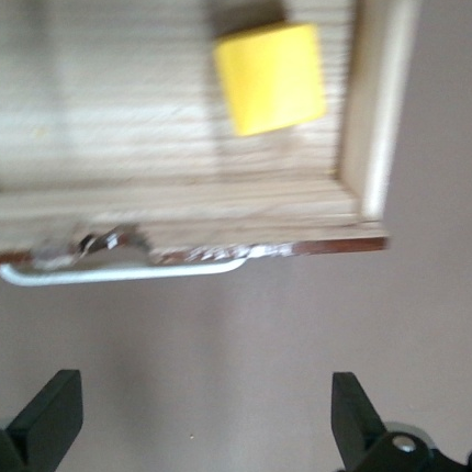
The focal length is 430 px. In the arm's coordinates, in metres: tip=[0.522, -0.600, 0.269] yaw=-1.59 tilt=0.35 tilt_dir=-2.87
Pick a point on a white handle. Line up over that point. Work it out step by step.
White handle: pixel (25, 277)
Where the gripper would land: (191, 183)
Offset right in the picture ≈ -0.117 m
Offset up in the picture ≈ -0.019 m
Picture right, in the arm's axes = (cos(yaw), sin(yaw)) = (cos(-1.59), sin(-1.59)) = (-0.019, -1.000)
Picture up, in the arm's axes = (-sin(yaw), cos(yaw)) = (1.000, -0.019)
Move = offset right × picture right + offset up × picture up = -0.117 × (-0.019, -1.000) + (-0.019) × (1.000, -0.019) = (-0.017, 0.117) m
New position = tip + move = (0.522, -0.600) + (-0.017, 0.117) = (0.505, -0.483) m
Length of the move = √((-0.017)² + 0.117²) = 0.118 m
Lined up before moving (within 0.02 m)? 0.118 ≥ 0.02, so no
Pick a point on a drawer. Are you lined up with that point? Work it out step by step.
Drawer: pixel (55, 128)
Where the gripper would land: (191, 183)
Offset right in the picture ≈ -0.084 m
Offset up in the picture ≈ 0.077 m
Picture right, in the arm's axes = (cos(yaw), sin(yaw)) = (cos(-1.59), sin(-1.59)) = (-0.019, -1.000)
Picture up, in the arm's axes = (-sin(yaw), cos(yaw)) = (1.000, -0.019)
Move = offset right × picture right + offset up × picture up = -0.084 × (-0.019, -1.000) + 0.077 × (1.000, -0.019) = (0.079, 0.083) m
New position = tip + move = (0.522, -0.600) + (0.079, 0.083) = (0.601, -0.517) m
Length of the move = √(0.079² + 0.083²) = 0.115 m
Lined up (within 0.02 m)? 0.115 ≥ 0.02, so no
